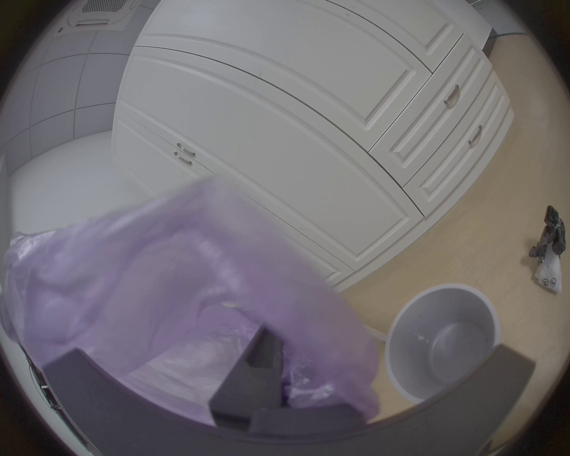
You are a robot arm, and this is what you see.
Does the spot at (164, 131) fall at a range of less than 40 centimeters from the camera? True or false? false
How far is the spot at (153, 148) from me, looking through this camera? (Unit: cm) approx. 56.6 centimeters
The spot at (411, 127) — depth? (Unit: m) approx. 0.349 meters
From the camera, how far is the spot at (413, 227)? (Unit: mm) approx. 533 millimeters
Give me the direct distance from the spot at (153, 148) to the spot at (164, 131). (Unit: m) approx. 0.125 meters
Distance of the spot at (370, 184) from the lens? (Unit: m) approx. 0.489 meters
